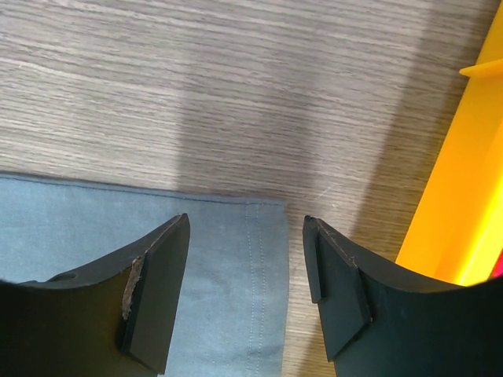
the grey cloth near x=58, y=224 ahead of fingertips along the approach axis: 0.011 meters
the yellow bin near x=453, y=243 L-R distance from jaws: right 0.081 meters
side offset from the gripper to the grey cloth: left 0.105 meters
